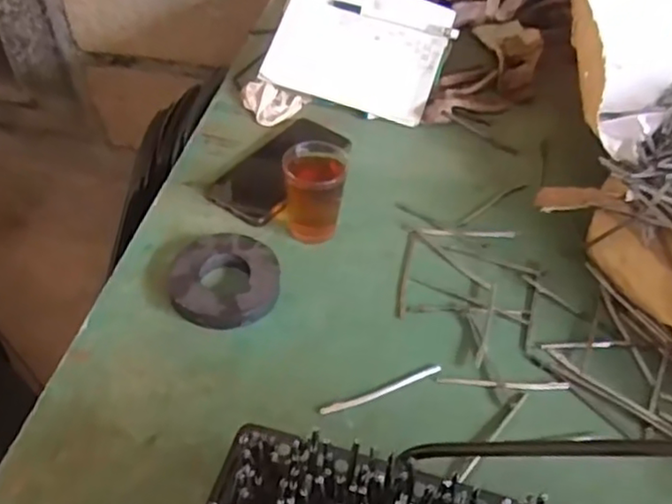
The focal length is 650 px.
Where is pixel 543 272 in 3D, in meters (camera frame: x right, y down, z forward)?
(0.191, 0.019, 0.604)

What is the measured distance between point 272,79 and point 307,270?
291 millimetres

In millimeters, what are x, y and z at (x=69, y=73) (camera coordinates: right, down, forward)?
(-577, -386, 1390)

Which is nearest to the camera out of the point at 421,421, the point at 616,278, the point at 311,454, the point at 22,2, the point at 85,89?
the point at 311,454

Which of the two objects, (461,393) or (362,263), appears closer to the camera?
(461,393)

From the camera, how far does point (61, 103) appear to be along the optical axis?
1460 mm

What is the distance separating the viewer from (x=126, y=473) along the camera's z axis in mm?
455

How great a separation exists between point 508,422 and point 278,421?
0.17 meters

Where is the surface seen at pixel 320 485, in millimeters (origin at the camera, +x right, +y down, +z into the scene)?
(-8, 119, 331)

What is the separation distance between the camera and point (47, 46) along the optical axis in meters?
1.35

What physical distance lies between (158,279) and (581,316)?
1.220 feet

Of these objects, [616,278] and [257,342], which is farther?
[616,278]

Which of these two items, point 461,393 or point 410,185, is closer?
point 461,393

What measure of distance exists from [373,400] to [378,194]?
0.24 m

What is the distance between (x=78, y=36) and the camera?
1290 mm

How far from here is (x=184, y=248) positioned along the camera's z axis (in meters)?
0.59

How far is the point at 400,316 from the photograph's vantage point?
0.57m

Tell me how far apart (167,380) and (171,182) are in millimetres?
242

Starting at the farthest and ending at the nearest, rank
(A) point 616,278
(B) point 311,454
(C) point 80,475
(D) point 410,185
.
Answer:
(D) point 410,185 > (A) point 616,278 > (C) point 80,475 > (B) point 311,454

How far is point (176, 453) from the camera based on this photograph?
1.547 ft

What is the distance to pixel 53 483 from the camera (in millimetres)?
442

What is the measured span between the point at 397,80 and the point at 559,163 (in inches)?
8.31

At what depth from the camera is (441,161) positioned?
70.9 centimetres
